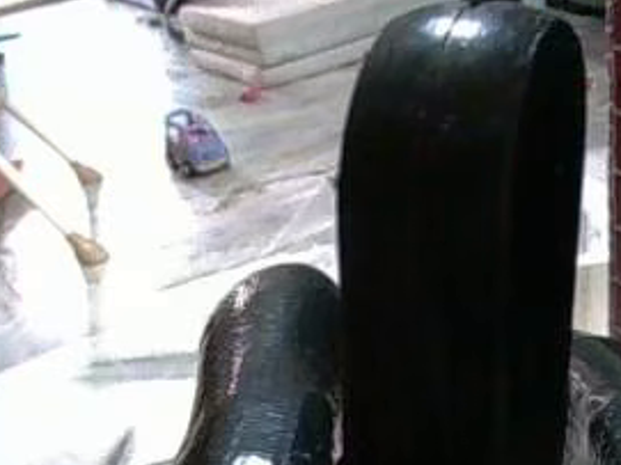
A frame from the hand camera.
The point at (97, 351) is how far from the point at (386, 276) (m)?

1.634 m

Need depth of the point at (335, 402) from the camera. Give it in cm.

7.1 cm

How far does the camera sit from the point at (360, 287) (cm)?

6.7 cm

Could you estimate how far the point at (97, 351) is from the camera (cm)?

164.2 cm

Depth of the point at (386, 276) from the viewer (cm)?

6.5 cm

